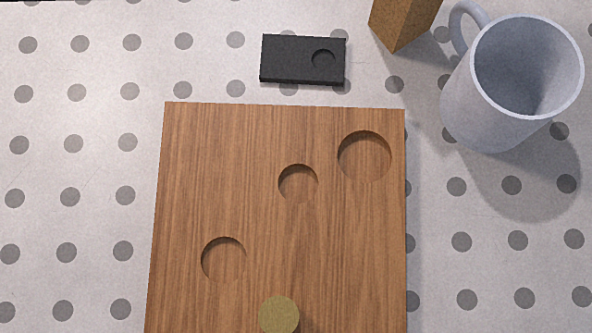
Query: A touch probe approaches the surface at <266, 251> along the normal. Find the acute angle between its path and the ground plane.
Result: 90°
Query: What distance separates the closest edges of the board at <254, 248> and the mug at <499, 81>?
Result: 3.4 centimeters
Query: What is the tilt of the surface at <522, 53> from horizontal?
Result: 90°
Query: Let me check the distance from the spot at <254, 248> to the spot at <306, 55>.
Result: 17.1 centimeters
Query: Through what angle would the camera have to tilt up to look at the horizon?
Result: 76°
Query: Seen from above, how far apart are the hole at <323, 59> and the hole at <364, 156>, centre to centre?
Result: 9.4 centimeters
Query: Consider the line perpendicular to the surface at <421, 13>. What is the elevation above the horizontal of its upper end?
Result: 0°
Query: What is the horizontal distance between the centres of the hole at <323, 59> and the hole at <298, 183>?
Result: 11.3 centimeters
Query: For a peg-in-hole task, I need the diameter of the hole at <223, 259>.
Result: 3.6 centimeters
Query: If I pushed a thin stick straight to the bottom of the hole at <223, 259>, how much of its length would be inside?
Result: 0.7 centimeters
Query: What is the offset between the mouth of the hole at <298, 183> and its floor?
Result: 0.9 centimeters
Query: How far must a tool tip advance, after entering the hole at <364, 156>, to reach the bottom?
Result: 1.0 centimeters
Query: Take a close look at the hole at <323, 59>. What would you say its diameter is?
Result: 2.1 centimeters
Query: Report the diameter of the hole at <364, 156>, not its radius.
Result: 4.4 centimeters
